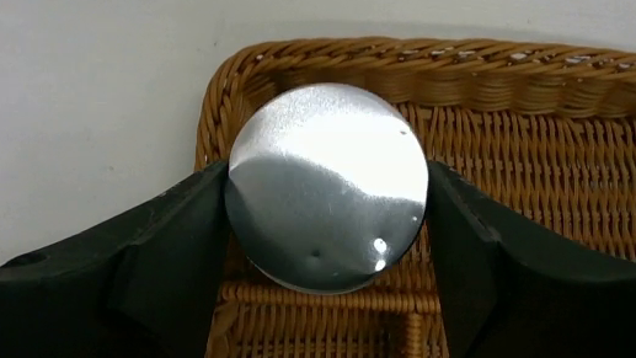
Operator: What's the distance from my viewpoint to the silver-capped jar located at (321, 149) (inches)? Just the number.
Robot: 5.1
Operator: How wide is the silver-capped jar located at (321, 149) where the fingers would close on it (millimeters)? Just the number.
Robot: 55
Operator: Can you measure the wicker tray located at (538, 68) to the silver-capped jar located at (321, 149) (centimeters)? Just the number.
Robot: 16.4
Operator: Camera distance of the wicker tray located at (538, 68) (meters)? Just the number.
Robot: 0.248
